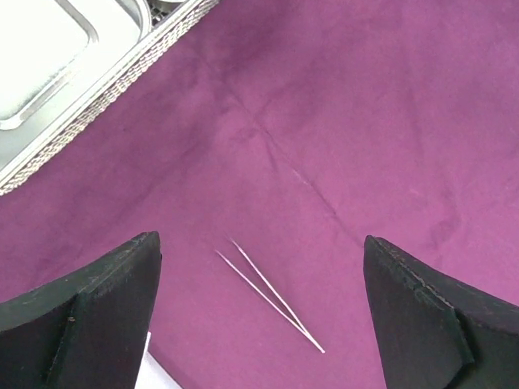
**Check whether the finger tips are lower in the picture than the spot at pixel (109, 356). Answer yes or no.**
no

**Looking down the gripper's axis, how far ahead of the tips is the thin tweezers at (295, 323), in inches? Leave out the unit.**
2.1

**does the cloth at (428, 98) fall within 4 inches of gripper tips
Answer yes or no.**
no

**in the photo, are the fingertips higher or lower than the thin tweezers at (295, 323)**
higher

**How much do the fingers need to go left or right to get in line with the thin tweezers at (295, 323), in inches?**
right by 0.9

